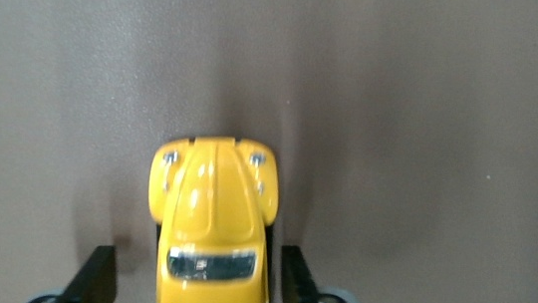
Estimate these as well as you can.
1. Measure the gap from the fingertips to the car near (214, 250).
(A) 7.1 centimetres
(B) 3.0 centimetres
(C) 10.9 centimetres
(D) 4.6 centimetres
(D) 4.6 centimetres
